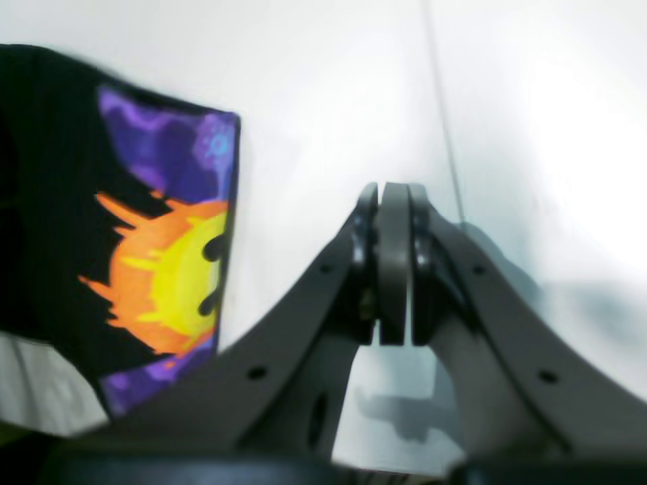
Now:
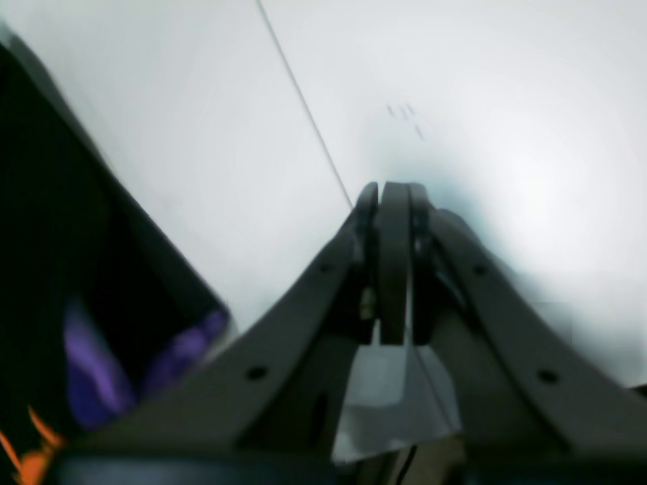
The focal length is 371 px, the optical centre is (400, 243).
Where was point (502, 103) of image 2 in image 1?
[642, 232]
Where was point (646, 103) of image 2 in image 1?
out of view
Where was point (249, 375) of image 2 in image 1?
on the gripper
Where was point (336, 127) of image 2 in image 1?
[475, 205]
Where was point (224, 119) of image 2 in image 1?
[373, 167]
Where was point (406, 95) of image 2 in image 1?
[550, 197]
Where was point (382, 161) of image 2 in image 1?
[509, 247]
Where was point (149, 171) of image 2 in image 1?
[293, 189]
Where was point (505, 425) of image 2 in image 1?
on the gripper
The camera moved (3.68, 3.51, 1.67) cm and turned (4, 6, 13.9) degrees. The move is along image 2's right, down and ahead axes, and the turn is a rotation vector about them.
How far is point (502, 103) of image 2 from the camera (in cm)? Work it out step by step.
In image 1: (642, 232)
Lens distortion: small
With the camera's turn undone = (642, 232) rotated by (-4, -6, -13.9) degrees = (583, 208)
Shift in y = 208 − 103 = 105 px
Pixels from centre = 208 − 243 = -35 px
Depth = (focal length × move down − pixels from centre × move ahead) ÷ shift = (371 × 3.51 − (-35) × 1.67) ÷ 105 = (1302.21 − (-58.45)) ÷ 105 = 1360.66 ÷ 105 = 13.0 cm
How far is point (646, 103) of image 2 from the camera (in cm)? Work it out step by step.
In image 1: out of view, so can't triangulate
Estimated depth ≈ 12.0 cm
